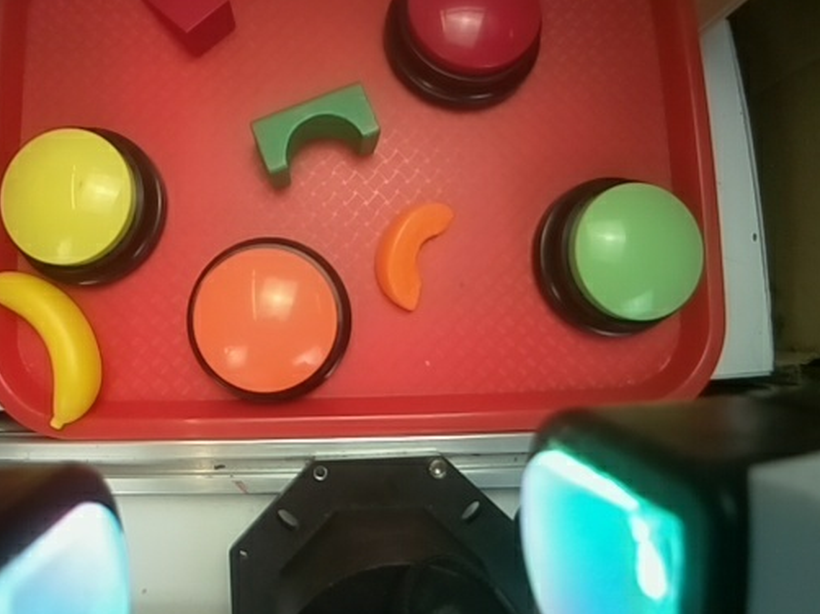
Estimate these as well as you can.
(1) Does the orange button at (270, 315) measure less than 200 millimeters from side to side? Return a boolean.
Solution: true
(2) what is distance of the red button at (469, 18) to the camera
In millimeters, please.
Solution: 284 millimeters
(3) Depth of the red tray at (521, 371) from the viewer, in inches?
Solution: 12.1 inches
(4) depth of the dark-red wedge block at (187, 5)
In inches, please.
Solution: 12.2 inches
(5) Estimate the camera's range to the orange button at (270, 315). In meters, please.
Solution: 0.276 meters
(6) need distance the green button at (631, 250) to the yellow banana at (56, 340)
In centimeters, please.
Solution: 31.1 centimeters
